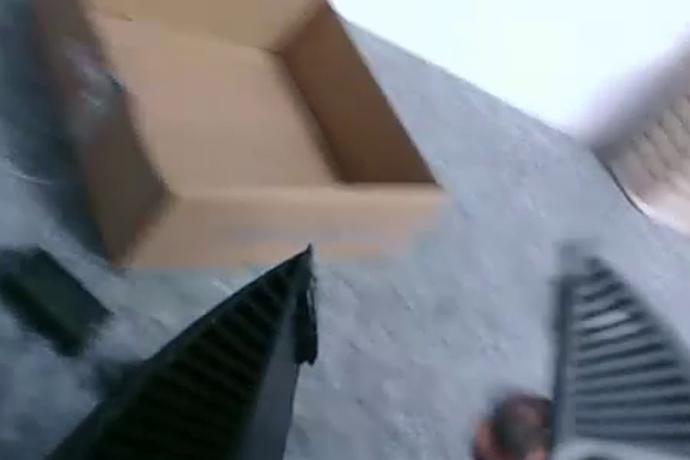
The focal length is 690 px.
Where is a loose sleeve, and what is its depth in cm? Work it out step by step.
Position in the image: (46, 292)
Endpoints: (25, 319), (67, 271)
Size in the image = √((67 − 25)² + (319 − 271)²) = 64 px
Actual size ≈ 1.9 cm
Depth = focal length × actual size ÷ size in the image = 690 × 1.9 ÷ 64 = 20.5 cm
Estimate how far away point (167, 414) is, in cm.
9.1
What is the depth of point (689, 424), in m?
0.07
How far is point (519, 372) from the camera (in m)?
0.36
